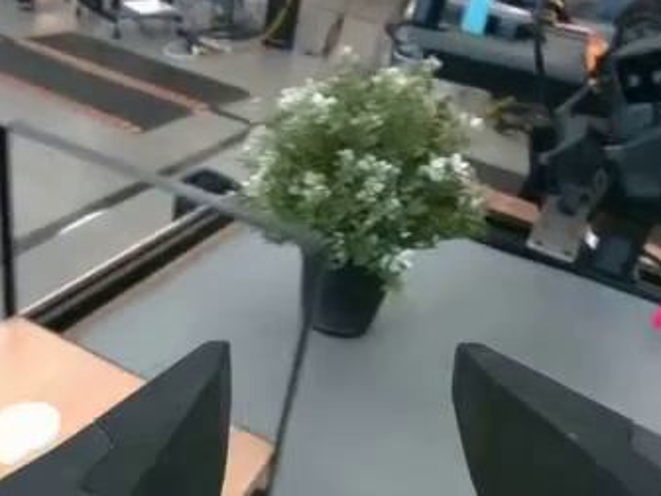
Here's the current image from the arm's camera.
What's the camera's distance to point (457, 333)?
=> Approx. 57.2 cm.
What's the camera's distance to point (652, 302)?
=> Approx. 68.5 cm.
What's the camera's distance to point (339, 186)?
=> Approx. 42.4 cm.
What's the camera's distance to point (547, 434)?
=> Approx. 7.6 cm.
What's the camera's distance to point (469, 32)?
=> Approx. 105.5 cm.
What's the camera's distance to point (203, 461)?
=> Approx. 8.2 cm.
